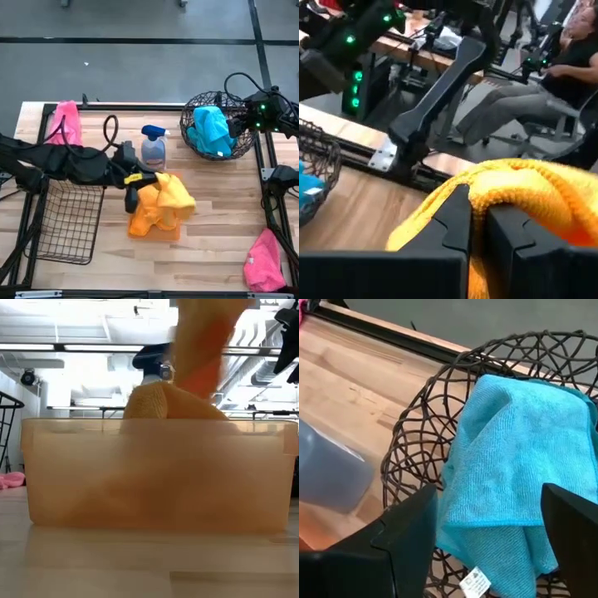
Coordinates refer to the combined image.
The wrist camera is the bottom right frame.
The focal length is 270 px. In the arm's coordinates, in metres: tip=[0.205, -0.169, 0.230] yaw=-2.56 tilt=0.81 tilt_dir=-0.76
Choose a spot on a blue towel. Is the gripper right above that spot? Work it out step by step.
Blue towel: pixel (530, 465)
Where the gripper would land: (518, 536)
Gap right in the image ≈ 0.016 m
Gap up in the image ≈ 0.059 m
Image right, in the arm's axes = (cos(yaw), sin(yaw)) = (cos(-2.56), sin(-2.56)) = (-0.836, -0.549)
Image up, in the arm's axes = (-sin(yaw), cos(yaw)) = (0.549, -0.836)
Move = gap right × image right + gap up × image up = 0.016 × (-0.836, -0.549) + 0.059 × (0.549, -0.836) = (0.019, -0.058) m
Target = tip + move = (0.205, -0.169) + (0.019, -0.058) = (0.224, -0.227) m
Distance to move = √(0.019² + (-0.058)²) = 0.061 m
Lined up (within 0.02 m)? 0.061 ≥ 0.02, so no
